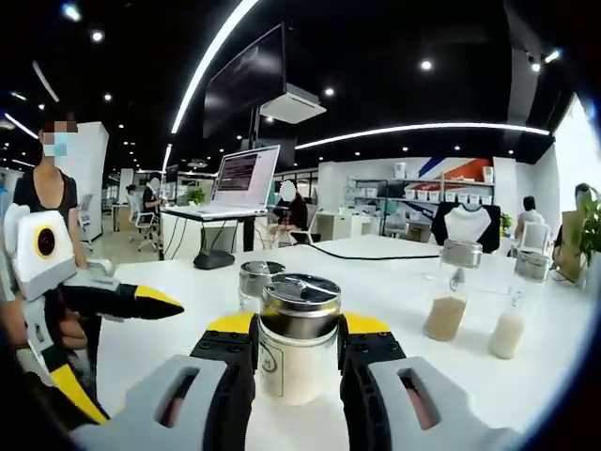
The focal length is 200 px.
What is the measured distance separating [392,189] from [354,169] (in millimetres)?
2065

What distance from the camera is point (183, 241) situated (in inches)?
66.98

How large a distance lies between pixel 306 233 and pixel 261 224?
56.1 cm

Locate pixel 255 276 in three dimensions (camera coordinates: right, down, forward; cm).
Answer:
(-3.6, 4.4, 16.3)

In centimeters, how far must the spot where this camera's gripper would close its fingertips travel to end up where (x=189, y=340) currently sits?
15.0

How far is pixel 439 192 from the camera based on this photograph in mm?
3868

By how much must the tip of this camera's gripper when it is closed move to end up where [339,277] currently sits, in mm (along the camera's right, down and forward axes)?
(75, 56, 277)

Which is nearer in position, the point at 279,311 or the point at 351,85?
the point at 279,311

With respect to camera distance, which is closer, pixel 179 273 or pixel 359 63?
pixel 179 273

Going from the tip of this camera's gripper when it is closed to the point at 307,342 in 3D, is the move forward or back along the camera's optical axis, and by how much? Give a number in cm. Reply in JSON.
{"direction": "back", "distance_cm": 3.9}

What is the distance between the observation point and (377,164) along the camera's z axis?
5017mm

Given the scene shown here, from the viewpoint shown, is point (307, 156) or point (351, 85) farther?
point (307, 156)

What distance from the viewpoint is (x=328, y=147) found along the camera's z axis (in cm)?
518.1

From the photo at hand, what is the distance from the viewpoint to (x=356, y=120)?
12.306 ft

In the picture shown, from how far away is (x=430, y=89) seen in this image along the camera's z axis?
205.1 centimetres

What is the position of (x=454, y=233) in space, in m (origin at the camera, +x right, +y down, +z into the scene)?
(0.874, 0.047, 0.863)

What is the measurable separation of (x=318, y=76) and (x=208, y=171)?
4.641 meters

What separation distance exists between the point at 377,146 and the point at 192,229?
5.108m

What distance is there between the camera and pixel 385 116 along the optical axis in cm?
336.7

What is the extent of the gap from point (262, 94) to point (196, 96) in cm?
345.7

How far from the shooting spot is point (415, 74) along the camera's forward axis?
1850 millimetres

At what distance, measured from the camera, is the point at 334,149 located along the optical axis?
17.270 feet

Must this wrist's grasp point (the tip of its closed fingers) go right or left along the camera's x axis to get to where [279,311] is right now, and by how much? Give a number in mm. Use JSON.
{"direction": "left", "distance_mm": 21}

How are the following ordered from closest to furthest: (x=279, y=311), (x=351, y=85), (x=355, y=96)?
(x=279, y=311) < (x=351, y=85) < (x=355, y=96)

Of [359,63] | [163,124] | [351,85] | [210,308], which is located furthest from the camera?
[163,124]

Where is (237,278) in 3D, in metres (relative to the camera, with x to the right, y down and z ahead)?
(-0.118, 0.103, 0.359)

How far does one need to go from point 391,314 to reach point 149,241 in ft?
13.407
